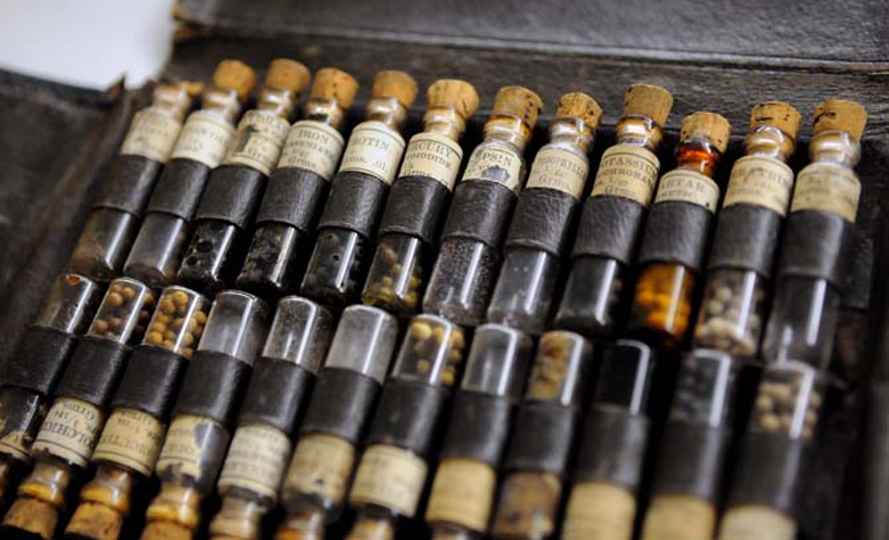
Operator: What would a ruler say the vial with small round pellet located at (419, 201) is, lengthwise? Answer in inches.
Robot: 2.1 inches
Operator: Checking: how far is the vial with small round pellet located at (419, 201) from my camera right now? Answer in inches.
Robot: 13.9 inches
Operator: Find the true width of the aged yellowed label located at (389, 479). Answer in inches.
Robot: 0.5 inches
